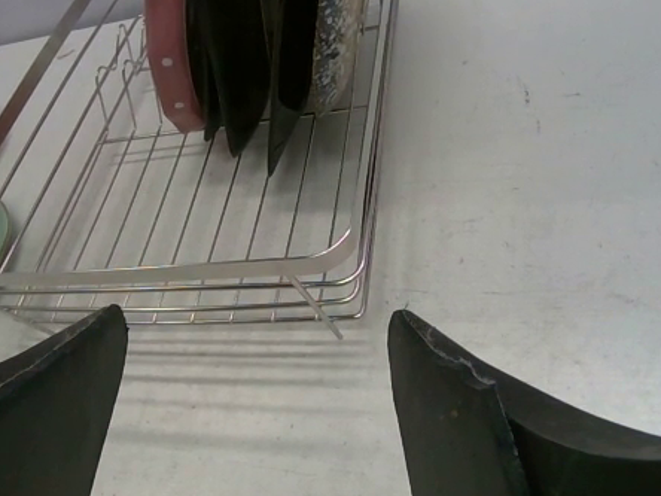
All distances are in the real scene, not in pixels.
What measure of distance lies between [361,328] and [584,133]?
214 mm

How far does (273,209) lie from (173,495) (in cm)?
22.2

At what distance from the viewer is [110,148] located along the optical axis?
57.5 cm

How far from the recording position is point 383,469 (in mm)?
322

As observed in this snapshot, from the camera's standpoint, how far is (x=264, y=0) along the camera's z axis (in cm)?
39.5

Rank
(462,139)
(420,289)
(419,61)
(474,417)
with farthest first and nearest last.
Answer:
(419,61)
(462,139)
(420,289)
(474,417)

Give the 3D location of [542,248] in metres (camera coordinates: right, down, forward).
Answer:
(0.134, 0.000, 0.382)

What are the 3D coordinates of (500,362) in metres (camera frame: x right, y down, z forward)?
(0.097, 0.066, 0.343)

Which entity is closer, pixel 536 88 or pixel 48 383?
pixel 48 383

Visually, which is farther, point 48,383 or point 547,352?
point 547,352

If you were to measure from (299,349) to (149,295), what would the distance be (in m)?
0.137

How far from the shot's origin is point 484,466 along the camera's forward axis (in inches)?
3.27

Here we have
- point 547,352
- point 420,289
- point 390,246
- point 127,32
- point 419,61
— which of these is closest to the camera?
point 547,352

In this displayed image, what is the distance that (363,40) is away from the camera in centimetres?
56.6

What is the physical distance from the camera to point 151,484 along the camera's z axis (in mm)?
349

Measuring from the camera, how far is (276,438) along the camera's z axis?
348 millimetres

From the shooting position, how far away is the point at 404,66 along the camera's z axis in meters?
0.528

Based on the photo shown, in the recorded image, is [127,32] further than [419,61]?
Yes

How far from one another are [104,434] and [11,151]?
1.988 ft

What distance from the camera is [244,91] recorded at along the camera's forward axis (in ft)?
1.382

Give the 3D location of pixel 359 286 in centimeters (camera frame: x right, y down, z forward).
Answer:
(1.7, 2.3, 35.5)

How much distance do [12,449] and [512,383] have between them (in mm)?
80

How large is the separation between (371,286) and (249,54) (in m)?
0.182
